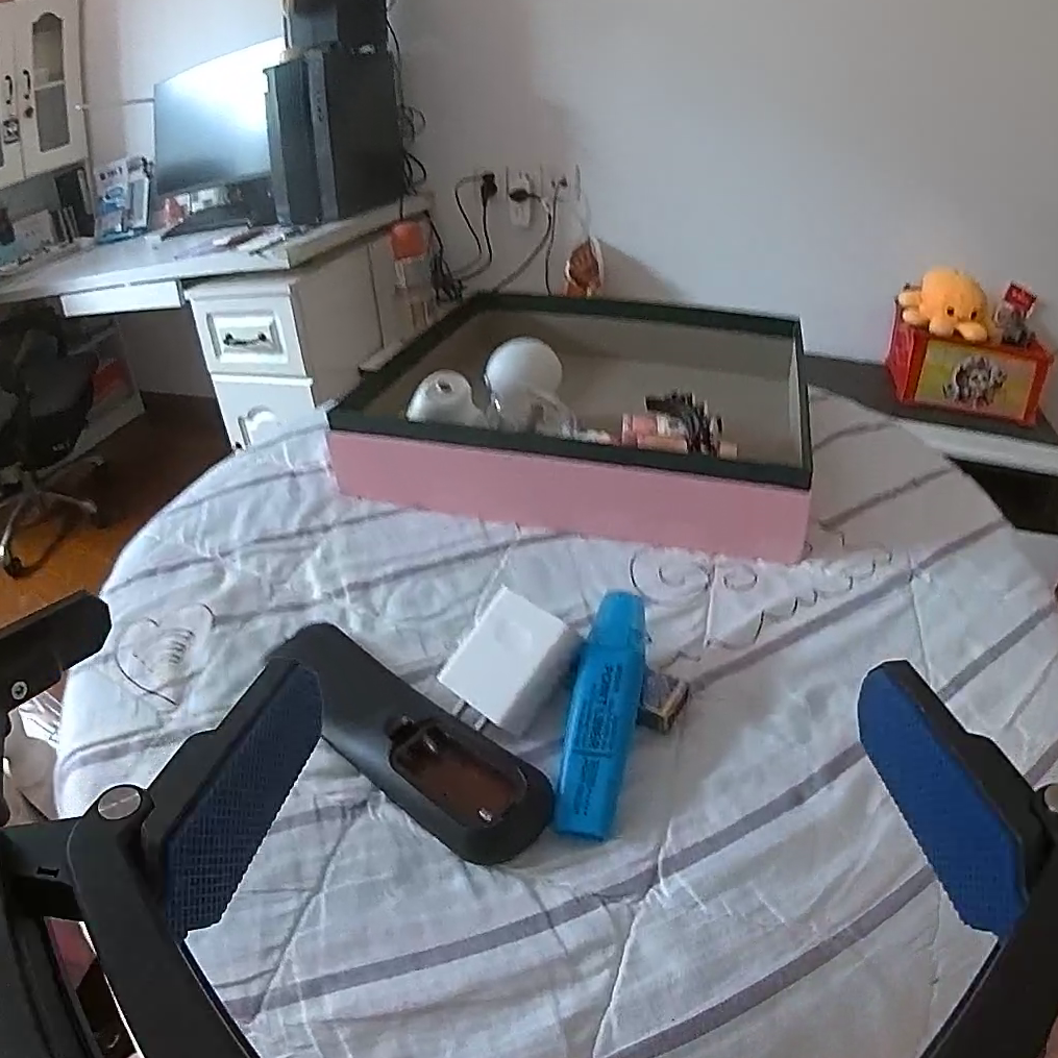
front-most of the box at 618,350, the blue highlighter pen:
The blue highlighter pen
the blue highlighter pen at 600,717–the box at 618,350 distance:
36.1 cm
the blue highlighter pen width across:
2.5 cm
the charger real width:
4.1 cm
